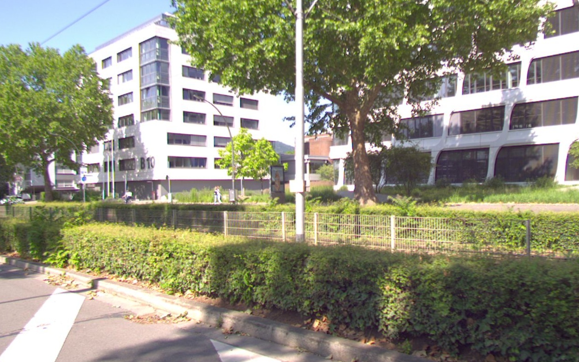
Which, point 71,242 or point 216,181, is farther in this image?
point 216,181

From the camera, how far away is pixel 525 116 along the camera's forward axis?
37.7 m

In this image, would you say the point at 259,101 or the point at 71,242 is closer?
the point at 71,242

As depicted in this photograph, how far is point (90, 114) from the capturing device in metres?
60.9

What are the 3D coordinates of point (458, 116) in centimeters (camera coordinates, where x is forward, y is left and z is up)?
(4201, -1587, 589)

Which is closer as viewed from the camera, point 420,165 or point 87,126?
point 420,165

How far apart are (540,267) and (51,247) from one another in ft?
30.5

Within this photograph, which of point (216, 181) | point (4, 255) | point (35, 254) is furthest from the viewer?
point (216, 181)

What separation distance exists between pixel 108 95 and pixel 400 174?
4869cm

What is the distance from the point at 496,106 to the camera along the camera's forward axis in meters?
39.2

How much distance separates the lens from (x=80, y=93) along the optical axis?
61475 millimetres

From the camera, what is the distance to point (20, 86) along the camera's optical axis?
59.4 meters

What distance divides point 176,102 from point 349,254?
203 feet

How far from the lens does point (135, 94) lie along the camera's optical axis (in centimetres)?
7075

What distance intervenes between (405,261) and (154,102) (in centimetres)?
6311

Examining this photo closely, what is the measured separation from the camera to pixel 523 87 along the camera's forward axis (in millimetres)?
37587

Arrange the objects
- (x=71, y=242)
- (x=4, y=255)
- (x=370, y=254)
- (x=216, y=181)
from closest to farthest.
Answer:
(x=71, y=242) → (x=370, y=254) → (x=4, y=255) → (x=216, y=181)

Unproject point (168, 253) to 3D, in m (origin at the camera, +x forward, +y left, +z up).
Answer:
(6.78, 1.71, -1.01)

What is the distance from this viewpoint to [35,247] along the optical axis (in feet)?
35.7

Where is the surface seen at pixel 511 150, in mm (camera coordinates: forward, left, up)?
(38413, -19239, 2614)

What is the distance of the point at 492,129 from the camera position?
130 ft

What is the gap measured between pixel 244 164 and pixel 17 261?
1435 inches

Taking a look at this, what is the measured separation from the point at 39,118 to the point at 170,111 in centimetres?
1678
